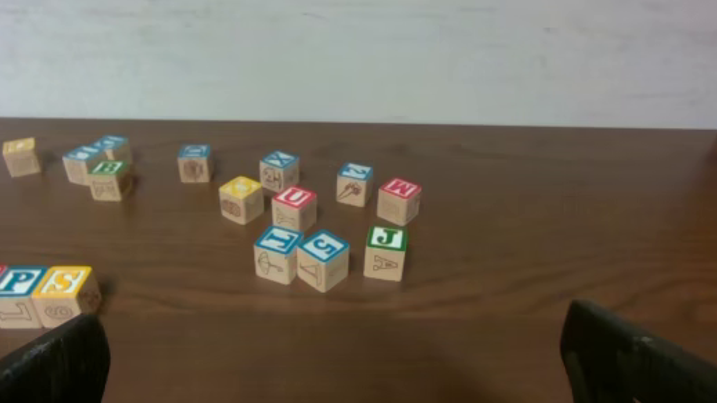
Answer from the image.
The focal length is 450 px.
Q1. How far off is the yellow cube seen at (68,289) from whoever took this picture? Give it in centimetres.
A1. Roughly 29cm from the viewpoint.

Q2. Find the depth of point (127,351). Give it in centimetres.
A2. Its depth is about 29cm.

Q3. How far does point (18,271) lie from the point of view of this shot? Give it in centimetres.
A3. The camera is 30cm from point (18,271).

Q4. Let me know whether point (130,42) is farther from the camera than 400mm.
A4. Yes

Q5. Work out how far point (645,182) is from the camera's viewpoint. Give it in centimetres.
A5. Around 52cm.

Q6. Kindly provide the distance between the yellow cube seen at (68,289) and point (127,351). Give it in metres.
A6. Straight line: 0.06m.

